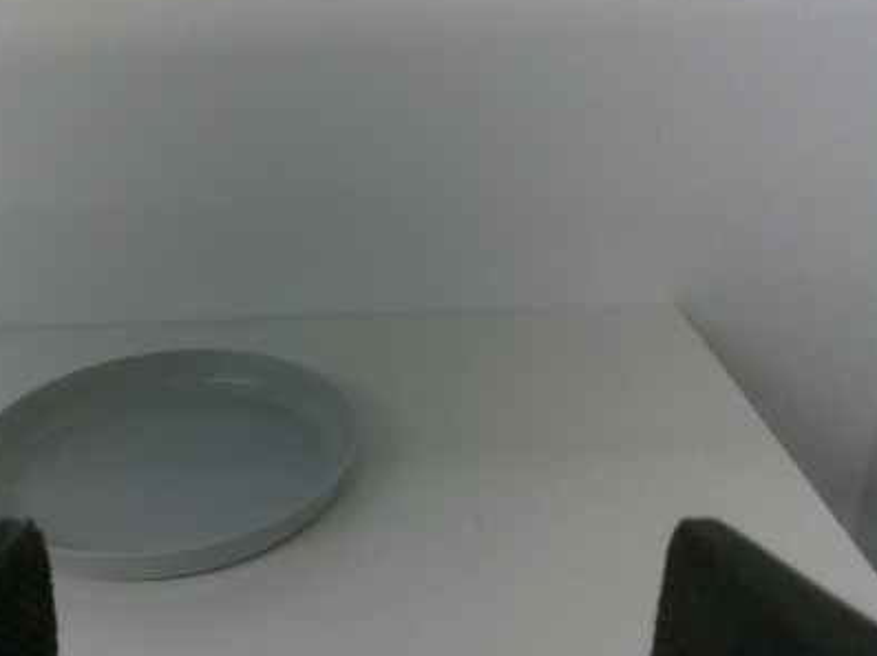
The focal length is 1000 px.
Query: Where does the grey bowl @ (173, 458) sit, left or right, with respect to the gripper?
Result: Measured against the claw, the grey bowl @ (173, 458) lies left.
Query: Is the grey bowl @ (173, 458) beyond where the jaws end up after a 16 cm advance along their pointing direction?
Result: yes
